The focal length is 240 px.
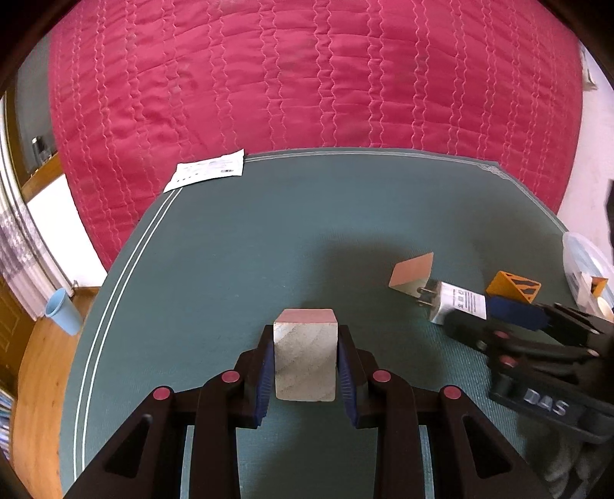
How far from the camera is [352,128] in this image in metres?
0.410

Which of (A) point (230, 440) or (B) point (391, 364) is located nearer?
(A) point (230, 440)

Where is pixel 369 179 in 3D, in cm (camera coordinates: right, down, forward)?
(9.0, -13.4, 32.6)

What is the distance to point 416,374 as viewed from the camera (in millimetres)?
137

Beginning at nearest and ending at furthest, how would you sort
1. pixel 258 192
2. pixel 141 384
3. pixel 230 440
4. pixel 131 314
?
pixel 230 440
pixel 141 384
pixel 131 314
pixel 258 192

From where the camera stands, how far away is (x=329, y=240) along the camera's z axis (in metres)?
0.234

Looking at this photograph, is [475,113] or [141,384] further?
[475,113]

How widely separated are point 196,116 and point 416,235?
454mm

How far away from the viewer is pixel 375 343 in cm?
15.6

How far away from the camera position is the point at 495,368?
7.2 cm

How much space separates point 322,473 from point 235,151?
51.1cm

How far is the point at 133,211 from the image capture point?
0.472 m

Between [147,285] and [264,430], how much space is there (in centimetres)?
18.1

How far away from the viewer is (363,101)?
0.373 metres

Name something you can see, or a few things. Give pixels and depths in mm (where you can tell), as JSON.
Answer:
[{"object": "blue cup", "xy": [63, 311]}, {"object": "pink quilt", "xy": [307, 77], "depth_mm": 336}, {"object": "clear plastic container", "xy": [587, 269]}, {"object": "pale wooden cube", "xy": [305, 359], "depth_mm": 105}, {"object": "green mat", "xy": [269, 238], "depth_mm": 240}, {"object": "white paper slip", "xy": [207, 173], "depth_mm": 363}]

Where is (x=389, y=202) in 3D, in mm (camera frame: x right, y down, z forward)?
(103, -86, 281)

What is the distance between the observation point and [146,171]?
416 mm

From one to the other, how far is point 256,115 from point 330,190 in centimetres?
24.5
